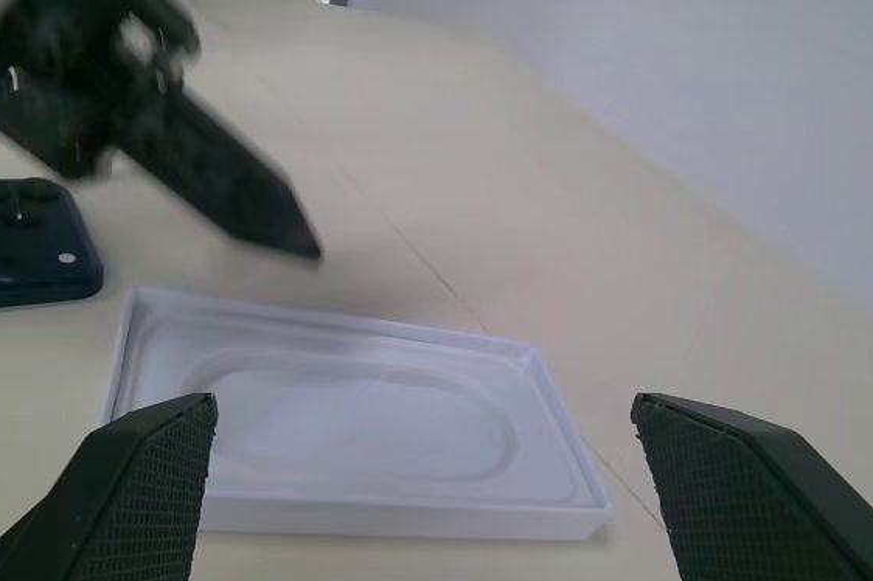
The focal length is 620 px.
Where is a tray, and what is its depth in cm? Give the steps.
Position in the image: (423, 420)
Opposite edges: (107, 398), (593, 467)
Size in the image = √((593 − 107)² + (467 − 398)²) = 491 px
Physical size ≈ 18.0 cm
Distance from the camera = focal length × physical size ÷ size in the image = 620 × 18.0 ÷ 491 = 22.7 cm
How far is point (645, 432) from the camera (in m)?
0.097
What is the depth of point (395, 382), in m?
0.254
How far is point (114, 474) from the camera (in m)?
0.067
